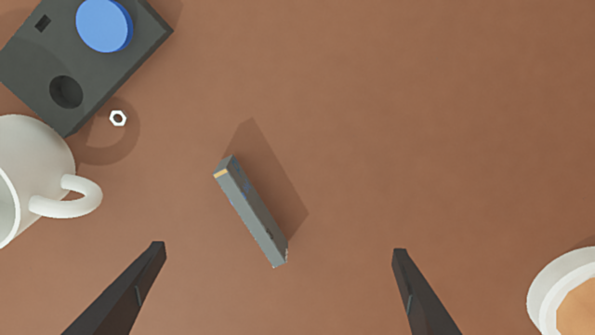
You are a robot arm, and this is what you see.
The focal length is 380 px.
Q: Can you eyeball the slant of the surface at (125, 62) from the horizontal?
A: 0°.
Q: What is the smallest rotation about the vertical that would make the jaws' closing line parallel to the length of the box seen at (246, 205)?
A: 61°.
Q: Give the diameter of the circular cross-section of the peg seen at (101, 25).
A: 2.9 centimeters.
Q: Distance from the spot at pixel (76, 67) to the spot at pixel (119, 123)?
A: 4.2 centimeters.
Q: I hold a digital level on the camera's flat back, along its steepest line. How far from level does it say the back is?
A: 21°.
